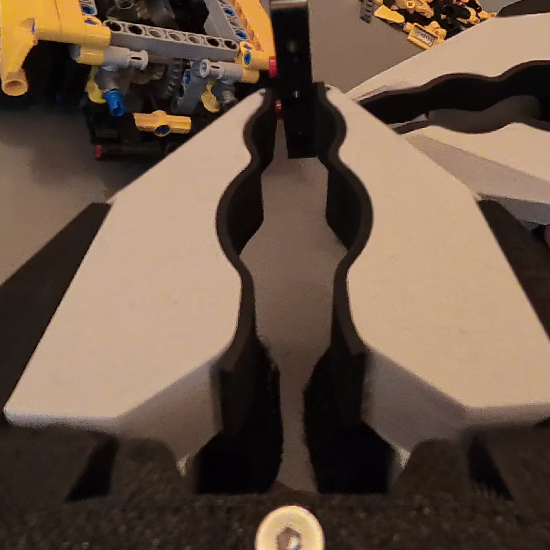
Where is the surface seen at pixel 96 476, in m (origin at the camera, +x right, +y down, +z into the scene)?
(-0.018, 0.019, 0.067)

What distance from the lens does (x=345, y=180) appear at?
0.101 metres

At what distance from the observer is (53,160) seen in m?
0.215

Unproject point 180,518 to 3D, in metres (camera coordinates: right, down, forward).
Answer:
(-0.008, 0.020, 0.058)

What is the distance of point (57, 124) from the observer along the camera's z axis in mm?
223

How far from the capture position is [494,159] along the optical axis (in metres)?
0.140

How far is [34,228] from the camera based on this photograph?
0.651 feet

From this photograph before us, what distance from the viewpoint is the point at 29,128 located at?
8.53 inches

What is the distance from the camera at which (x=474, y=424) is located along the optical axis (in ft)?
0.223

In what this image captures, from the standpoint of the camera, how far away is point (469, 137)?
0.141 metres

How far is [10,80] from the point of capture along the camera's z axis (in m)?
0.179

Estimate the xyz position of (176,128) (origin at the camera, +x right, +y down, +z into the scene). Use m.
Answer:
(-0.038, -0.062, 0.222)
